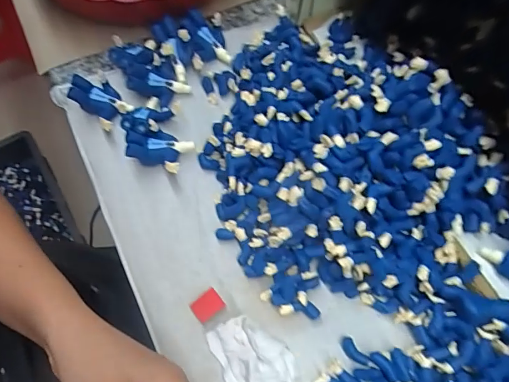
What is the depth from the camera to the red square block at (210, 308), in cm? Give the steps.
Edge pixels: (194, 315), (220, 296)
True span across the line of sight ~ 2.4 cm
Span in pixels = sqrt((220 - 194)**2 + (315 - 296)**2) = 32 px
Focal length ~ 400 px
Distance from the camera = focal length * true span / span in pixels = 400 * 2.4 / 32 = 30.0 cm
